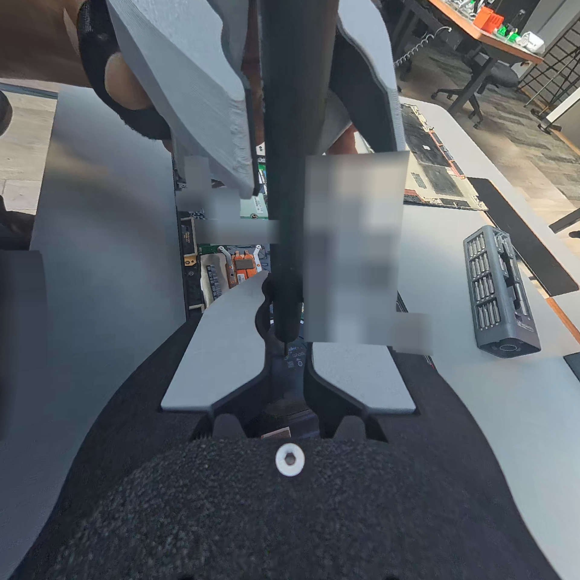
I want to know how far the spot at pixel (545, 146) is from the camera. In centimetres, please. 351.6 centimetres or so.
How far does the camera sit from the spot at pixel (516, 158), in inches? Its depth is about 114.4 inches.
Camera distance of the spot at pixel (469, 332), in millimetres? Its depth is about 277 millimetres.
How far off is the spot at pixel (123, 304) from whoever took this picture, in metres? I'd say 0.188 metres.
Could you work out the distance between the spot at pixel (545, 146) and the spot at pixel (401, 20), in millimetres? Close to 2900 millimetres.
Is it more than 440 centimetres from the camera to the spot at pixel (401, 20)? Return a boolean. False
